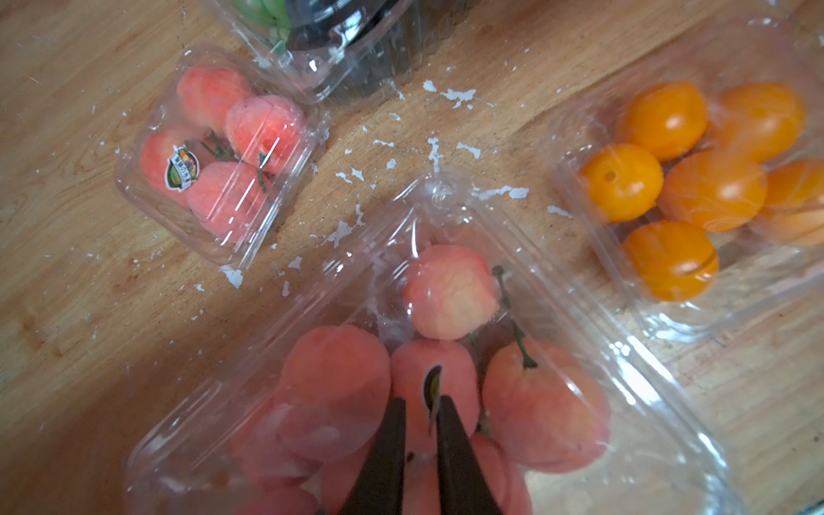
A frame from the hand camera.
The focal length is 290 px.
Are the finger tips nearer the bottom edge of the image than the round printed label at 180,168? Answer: yes
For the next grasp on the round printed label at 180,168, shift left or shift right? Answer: left
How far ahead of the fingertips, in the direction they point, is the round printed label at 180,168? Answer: 98 millimetres
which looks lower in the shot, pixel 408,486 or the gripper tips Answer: pixel 408,486
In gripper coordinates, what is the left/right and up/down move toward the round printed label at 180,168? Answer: left by 131 millimetres and up by 53 millimetres
